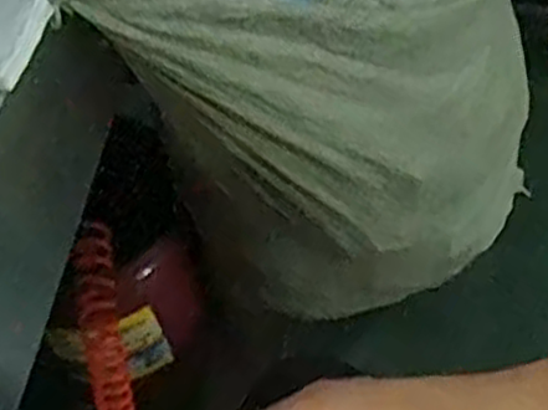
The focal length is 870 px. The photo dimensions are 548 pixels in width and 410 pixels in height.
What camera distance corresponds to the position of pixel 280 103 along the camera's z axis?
75.3 cm

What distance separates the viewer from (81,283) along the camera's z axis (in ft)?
3.596

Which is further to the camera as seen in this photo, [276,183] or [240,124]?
[276,183]

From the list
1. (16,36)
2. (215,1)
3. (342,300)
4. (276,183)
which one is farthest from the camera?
(342,300)

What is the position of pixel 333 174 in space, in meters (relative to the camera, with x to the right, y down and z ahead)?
(0.058, -0.029, 0.840)

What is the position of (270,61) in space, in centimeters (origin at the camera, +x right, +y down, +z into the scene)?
(-0.3, -12.1, 73.5)

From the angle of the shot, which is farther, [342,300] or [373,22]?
[342,300]

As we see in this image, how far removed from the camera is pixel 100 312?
1129 millimetres

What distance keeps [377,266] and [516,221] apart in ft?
1.838

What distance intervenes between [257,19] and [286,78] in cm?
6.2

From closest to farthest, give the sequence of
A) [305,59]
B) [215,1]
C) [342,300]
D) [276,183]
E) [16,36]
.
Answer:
1. [16,36]
2. [215,1]
3. [305,59]
4. [276,183]
5. [342,300]

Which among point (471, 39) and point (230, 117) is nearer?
point (230, 117)

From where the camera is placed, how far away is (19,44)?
0.542 m

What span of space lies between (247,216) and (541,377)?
637 millimetres

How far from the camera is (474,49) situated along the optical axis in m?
0.879

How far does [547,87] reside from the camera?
5.978 ft

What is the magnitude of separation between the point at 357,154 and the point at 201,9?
23.1cm

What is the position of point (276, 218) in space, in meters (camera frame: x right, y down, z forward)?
(0.003, 0.013, 0.927)

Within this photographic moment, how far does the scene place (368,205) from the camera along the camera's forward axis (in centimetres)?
90.1

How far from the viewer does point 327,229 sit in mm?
923

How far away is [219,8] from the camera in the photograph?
68.9 cm

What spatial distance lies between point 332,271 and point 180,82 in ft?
1.367

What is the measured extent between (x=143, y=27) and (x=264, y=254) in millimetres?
447
